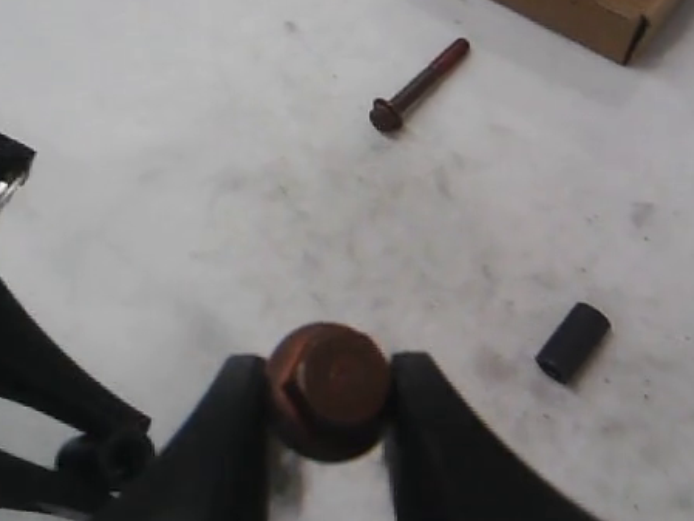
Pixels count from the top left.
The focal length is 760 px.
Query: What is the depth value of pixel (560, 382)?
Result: 35.4 cm
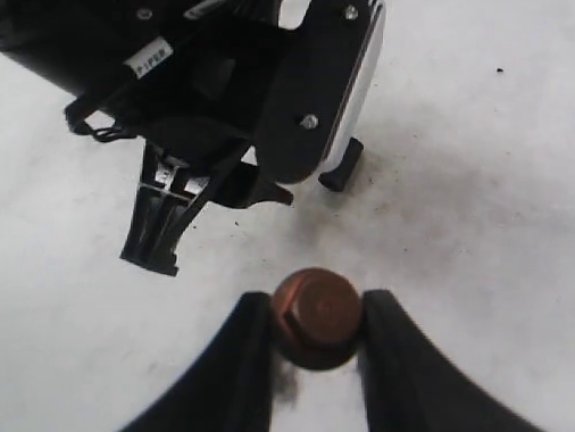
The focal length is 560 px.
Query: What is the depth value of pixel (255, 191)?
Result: 28.2 cm
